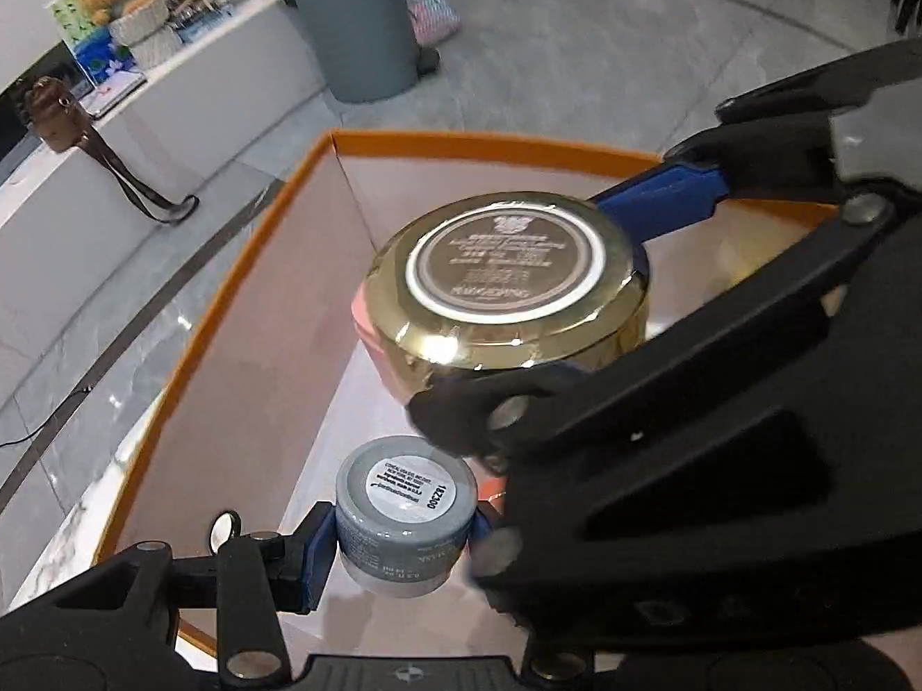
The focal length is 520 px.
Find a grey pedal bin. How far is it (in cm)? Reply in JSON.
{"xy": [361, 21], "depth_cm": 93.6}
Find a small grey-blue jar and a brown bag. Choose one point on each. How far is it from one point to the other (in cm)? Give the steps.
Small grey-blue jar: at (403, 525), depth ≈ 12.9 cm
Brown bag: at (59, 112), depth ≈ 77.7 cm
Gap in the image plane ≈ 94.5 cm
Depth gap = 77.7 − 12.9 = 64.8 cm
Distance = √(gap in the image plane² + depth gap²) = √(94.5² + 64.8²) = 114.6 cm
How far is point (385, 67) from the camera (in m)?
1.059
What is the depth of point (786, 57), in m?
0.947
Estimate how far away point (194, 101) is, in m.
0.975
